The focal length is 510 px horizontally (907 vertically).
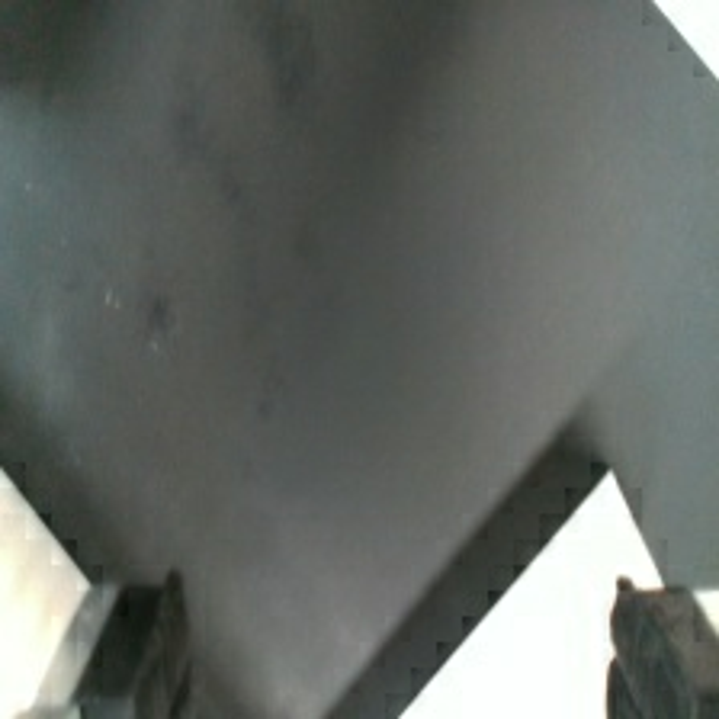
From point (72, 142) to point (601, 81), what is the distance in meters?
0.15

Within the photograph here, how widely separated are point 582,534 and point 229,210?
0.13 metres

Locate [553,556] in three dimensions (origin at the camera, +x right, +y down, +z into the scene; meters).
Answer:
(0.066, 0.040, 0.177)

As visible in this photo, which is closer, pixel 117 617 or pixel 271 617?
pixel 117 617

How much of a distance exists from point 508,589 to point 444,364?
0.184 ft

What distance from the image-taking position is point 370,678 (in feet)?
0.63

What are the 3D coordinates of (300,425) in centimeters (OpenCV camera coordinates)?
(-2.1, 1.3, 16.8)

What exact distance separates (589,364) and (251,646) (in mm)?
131

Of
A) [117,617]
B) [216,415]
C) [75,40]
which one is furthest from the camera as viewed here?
[216,415]

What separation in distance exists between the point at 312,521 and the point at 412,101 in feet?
0.28

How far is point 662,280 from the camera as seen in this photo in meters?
0.16

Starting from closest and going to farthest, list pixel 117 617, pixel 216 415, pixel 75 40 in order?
1. pixel 117 617
2. pixel 75 40
3. pixel 216 415

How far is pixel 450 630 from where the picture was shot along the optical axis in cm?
18.7

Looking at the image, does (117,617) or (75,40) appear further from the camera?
(75,40)

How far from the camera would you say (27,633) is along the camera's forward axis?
15.7 centimetres

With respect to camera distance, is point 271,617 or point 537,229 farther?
point 271,617

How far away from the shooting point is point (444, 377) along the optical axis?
163 mm

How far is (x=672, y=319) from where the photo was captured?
15.9cm

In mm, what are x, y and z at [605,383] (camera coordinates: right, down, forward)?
(77, 5, 164)

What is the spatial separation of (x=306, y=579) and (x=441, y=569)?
0.158ft

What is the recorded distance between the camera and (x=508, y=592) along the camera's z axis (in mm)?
181

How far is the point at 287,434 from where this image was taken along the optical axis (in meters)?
0.17

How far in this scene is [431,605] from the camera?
184 millimetres
